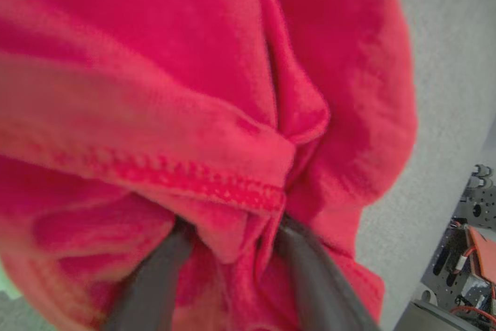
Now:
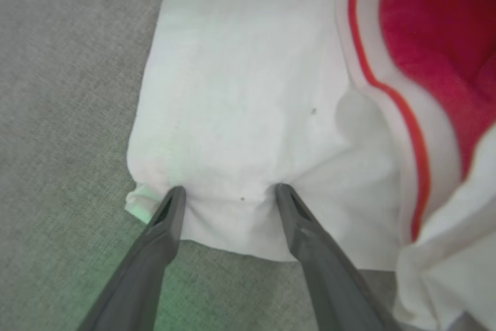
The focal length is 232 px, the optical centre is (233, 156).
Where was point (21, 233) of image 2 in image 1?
out of view
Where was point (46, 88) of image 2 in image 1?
out of view
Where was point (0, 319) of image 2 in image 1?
out of view
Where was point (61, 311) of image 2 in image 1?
out of view
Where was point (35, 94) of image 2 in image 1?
out of view
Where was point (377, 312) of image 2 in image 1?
on the gripper
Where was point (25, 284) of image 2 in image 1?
out of view
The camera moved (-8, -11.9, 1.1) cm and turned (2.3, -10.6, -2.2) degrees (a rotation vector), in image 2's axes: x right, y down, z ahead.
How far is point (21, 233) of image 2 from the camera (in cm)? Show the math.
Match in image 1: out of view, so can't triangulate
Estimated depth ≈ 10.1 cm
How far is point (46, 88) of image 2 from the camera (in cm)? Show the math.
Match in image 1: out of view, so can't triangulate
Estimated depth ≈ 10.7 cm
